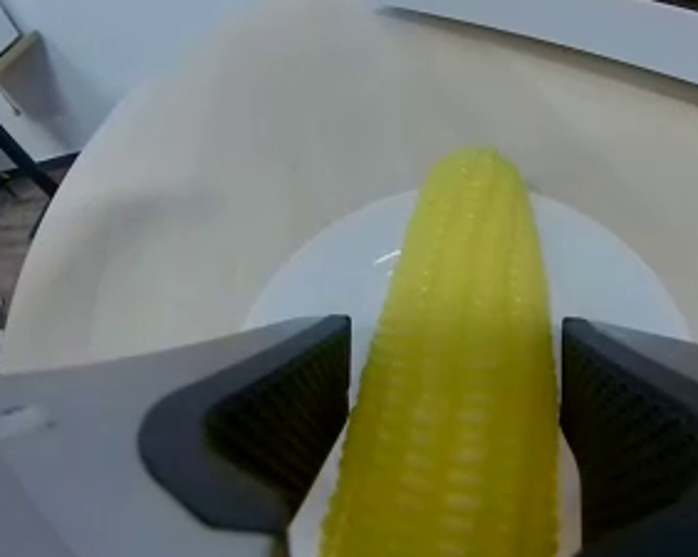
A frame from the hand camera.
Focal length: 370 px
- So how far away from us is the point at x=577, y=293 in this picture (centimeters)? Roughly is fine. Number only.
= 12
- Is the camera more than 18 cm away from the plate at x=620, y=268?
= nope
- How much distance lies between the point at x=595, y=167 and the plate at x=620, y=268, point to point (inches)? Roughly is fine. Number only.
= 2
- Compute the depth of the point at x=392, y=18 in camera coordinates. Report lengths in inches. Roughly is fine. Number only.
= 10
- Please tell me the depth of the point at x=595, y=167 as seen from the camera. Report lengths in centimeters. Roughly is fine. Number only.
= 14
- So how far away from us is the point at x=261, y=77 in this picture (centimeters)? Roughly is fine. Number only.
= 28
